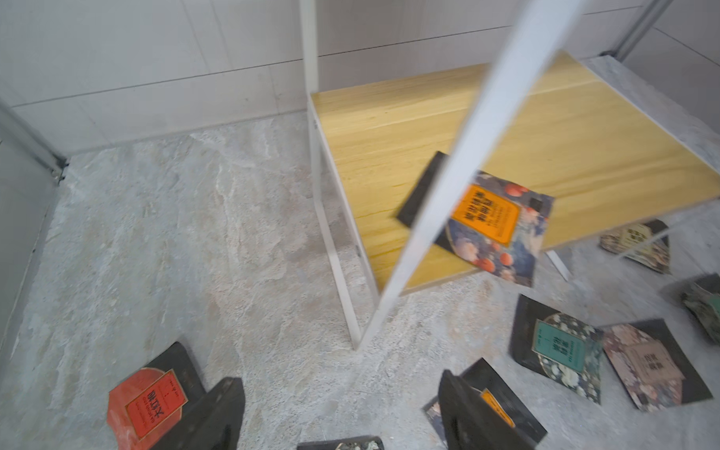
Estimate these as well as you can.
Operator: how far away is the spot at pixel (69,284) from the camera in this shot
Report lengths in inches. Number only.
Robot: 11.8
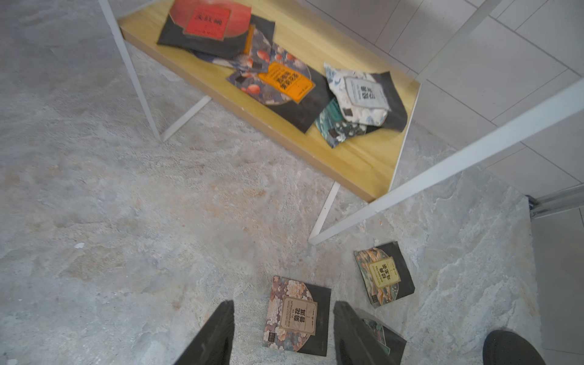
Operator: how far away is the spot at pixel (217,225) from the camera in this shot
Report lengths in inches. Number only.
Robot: 11.9
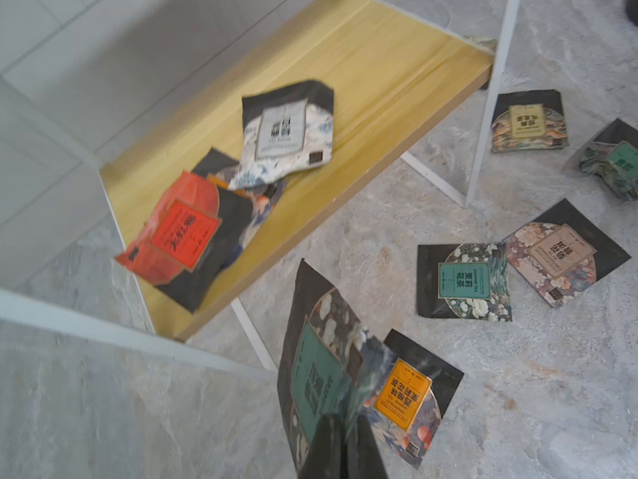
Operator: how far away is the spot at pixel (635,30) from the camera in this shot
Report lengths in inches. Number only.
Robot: 13.8
